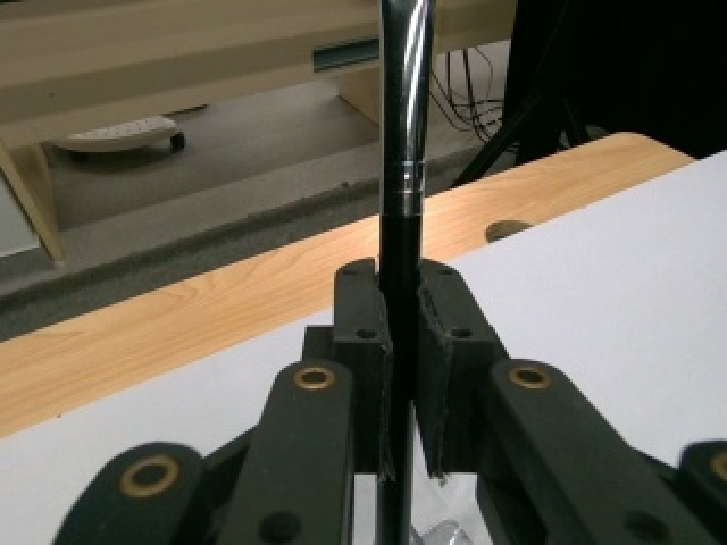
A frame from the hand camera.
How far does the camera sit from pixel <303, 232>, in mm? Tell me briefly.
Pixel <303, 232> appears at a camera distance of 1384 millimetres.
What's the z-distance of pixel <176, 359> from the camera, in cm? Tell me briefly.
Pixel <176, 359> sits 31.5 centimetres from the camera.
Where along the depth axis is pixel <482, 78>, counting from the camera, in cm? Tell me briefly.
In this image, the depth of pixel <482, 78> is roughly 188.1 centimetres.
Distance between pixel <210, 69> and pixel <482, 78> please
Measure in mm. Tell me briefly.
distance from pixel <210, 69> to pixel <482, 78> is roughly 1092 millimetres
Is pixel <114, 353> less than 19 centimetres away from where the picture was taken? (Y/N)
N
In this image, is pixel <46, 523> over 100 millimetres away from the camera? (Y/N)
Y
